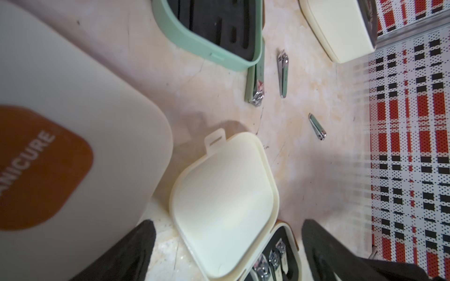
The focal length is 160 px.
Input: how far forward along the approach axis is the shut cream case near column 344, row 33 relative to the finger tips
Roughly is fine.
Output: 26 cm
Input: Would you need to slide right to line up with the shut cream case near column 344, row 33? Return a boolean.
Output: True
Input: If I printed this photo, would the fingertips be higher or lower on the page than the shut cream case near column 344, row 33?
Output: Lower
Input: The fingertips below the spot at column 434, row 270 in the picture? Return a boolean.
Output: False
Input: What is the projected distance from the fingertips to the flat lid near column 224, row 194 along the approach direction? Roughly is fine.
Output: 5 cm
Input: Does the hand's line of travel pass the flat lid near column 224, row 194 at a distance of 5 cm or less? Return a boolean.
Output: True
